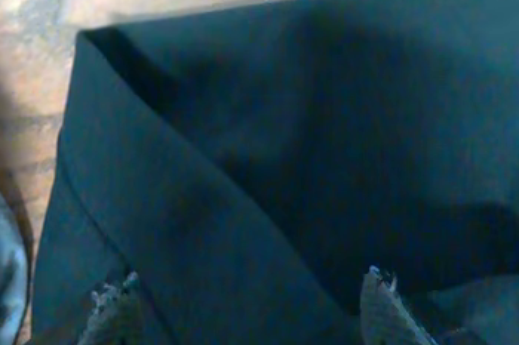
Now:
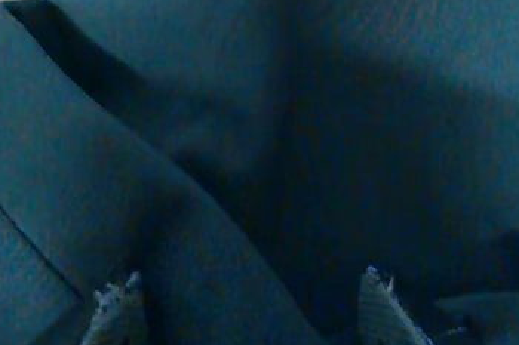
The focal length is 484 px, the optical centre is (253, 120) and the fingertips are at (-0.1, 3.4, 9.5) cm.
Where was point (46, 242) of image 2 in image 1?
[111, 227]
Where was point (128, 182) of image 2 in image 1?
[174, 178]
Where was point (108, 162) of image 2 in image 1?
[159, 161]
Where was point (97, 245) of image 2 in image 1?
[148, 230]
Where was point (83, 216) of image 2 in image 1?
[139, 206]
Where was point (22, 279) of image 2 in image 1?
[92, 258]
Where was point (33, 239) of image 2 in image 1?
[101, 225]
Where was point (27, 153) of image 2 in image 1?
[98, 154]
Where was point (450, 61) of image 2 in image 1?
[446, 83]
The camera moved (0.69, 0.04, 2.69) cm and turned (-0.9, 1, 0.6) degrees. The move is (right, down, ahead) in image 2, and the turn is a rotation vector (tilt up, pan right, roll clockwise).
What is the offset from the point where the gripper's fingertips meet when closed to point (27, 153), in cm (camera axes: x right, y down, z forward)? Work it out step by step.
In image 1: (98, 154)
Lens distortion: small
Corrected for the turn = (98, 154) rotated by (0.9, -1, -0.6) degrees = (89, 148)
Shift in x = 89 - 27 = 62 px
Pixels from centre = 89 - 253 = -164 px
Depth = (focal length × move right - pixels from centre × move ahead) / shift = (484 × 0.69 - (-164) × 2.69) / 62 = (333.96 - (-441.16)) / 62 = 775.12 / 62 = 12.5 cm
Right of the camera = (x - centre x) × depth / focal length = (27 - 253) × 12.5 / 484 = -5.8 cm
Down from the camera = (y - centre y) × depth / focal length = (153 - 120) × 12.5 / 484 = 0.9 cm
From the fingertips = (right, down, depth) - fingertips = (-5.8, 0.9, 12.5) - (-0.1, 3.4, 9.5) = (-5.7, -2.5, 3.0) cm
Would closing now pinch that exact spot? no
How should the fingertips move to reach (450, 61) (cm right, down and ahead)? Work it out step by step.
In image 1: (446, 83)
Lens distortion: small, but there's too little parallax to triangulate reliably
Depth by eye ≈ 10.5 cm
Right of the camera = (x - centre x) × depth / focal length = (450 - 253) × 10.5 / 484 = 4.3 cm
Down from the camera = (y - centre y) × depth / focal length = (61 - 120) × 10.5 / 484 = -1.3 cm
From the fingertips = (right, down, depth) - fingertips = (4.3, -1.3, 10.5) - (-0.1, 3.4, 9.5) = (4.4, -4.7, 1.0) cm
Would closing now pinch that exact spot? no
